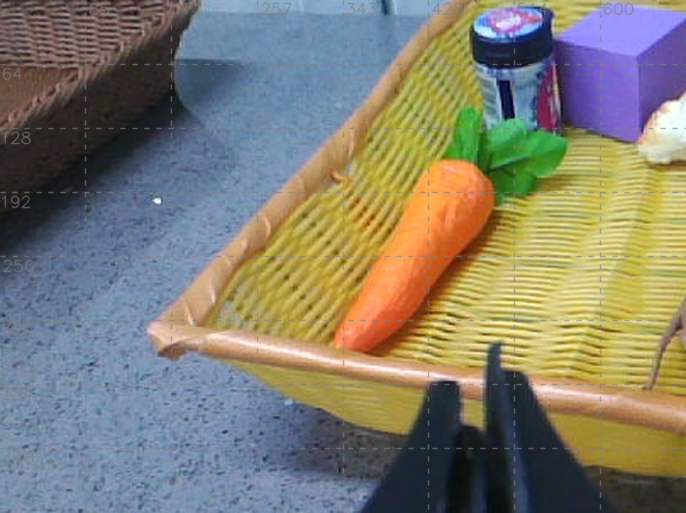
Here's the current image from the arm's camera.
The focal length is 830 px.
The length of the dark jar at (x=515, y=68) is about seven centimetres.
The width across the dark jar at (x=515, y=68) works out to four centimetres.
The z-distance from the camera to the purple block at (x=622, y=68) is forty-eight centimetres.
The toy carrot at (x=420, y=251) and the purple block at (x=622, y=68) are eighteen centimetres apart.
